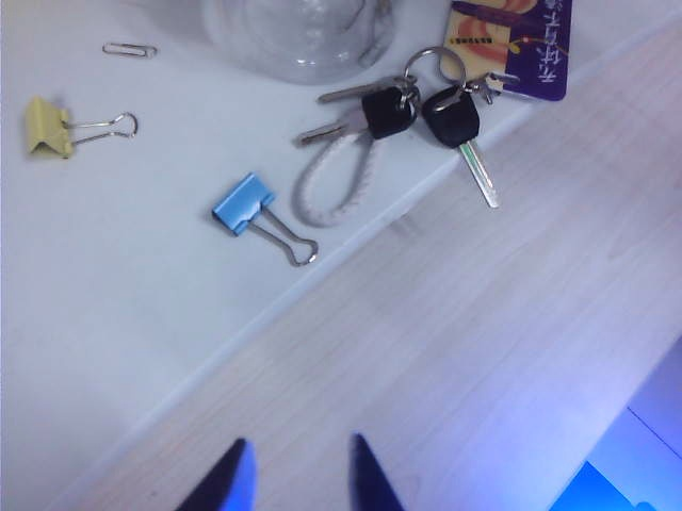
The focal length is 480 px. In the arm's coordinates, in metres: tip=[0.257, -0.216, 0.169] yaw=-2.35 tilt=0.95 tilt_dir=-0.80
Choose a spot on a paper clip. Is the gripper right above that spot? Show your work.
Paper clip: pixel (131, 50)
Where the gripper would land: (315, 472)
Error right in the picture ≈ -0.103 m
Error up in the picture ≈ 0.193 m
Picture right, in the arm's axes = (cos(yaw), sin(yaw)) = (cos(-2.35), sin(-2.35)) = (-0.703, -0.711)
Picture up, in the arm's axes = (-sin(yaw), cos(yaw)) = (0.711, -0.703)
Move = error right × picture right + error up × picture up = -0.103 × (-0.703, -0.711) + 0.193 × (0.711, -0.703) = (0.210, -0.062) m
Target = tip + move = (0.257, -0.216) + (0.210, -0.062) = (0.467, -0.278) m
Distance to move = √(0.210² + (-0.062)²) = 0.219 m
Lined up (within 0.02 m)? 0.219 ≥ 0.02, so no
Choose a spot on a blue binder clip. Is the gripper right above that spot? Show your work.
Blue binder clip: pixel (242, 203)
Where the gripper would land: (315, 472)
Error right in the picture ≈ -0.037 m
Error up in the picture ≈ 0.106 m
Picture right, in the arm's axes = (cos(yaw), sin(yaw)) = (cos(-2.35), sin(-2.35)) = (-0.703, -0.711)
Picture up, in the arm's axes = (-sin(yaw), cos(yaw)) = (0.711, -0.703)
Move = error right × picture right + error up × picture up = -0.037 × (-0.703, -0.711) + 0.106 × (0.711, -0.703) = (0.101, -0.048) m
Target = tip + move = (0.257, -0.216) + (0.101, -0.048) = (0.358, -0.264) m
Distance to move = √(0.101² + (-0.048)²) = 0.112 m
Lined up (within 0.02 m)? 0.112 ≥ 0.02, so no
